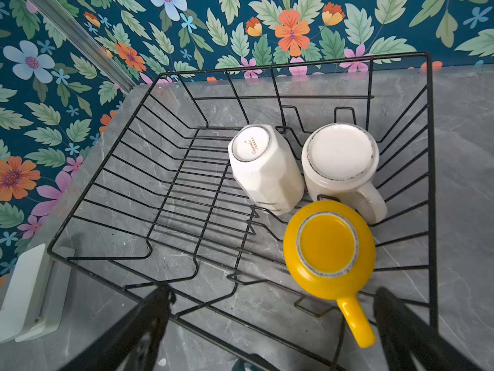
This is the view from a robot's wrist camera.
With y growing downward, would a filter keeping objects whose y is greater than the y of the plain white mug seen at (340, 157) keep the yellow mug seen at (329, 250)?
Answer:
yes
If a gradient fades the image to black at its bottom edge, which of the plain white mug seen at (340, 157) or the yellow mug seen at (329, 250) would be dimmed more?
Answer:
the yellow mug
